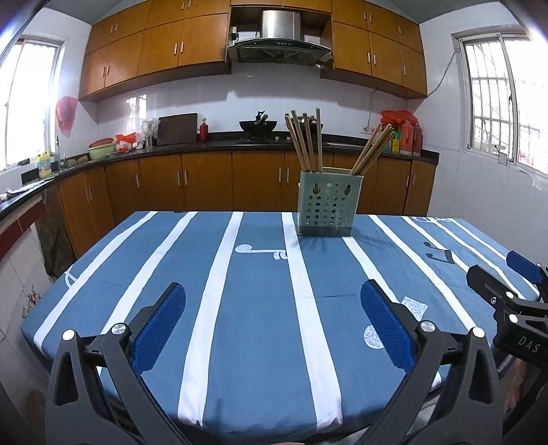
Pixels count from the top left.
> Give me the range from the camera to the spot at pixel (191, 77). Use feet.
5.4
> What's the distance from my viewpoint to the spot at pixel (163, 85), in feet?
5.3
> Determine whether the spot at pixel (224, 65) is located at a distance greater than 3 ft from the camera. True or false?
true
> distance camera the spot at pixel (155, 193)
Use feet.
4.9
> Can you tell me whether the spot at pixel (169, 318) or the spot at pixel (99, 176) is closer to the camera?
spot at pixel (169, 318)
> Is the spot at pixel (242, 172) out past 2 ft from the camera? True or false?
true
